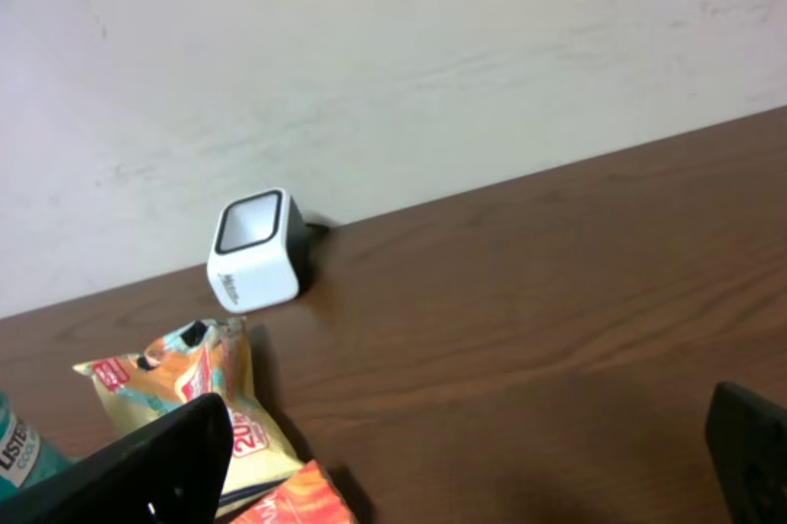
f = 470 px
Side offset from my fingertips to the yellow snack bag at x=196, y=363? Answer in inches. left by 8.3 inches
After going 20 inches forward, am I still short of the yellow snack bag at x=196, y=363? Yes or no? no
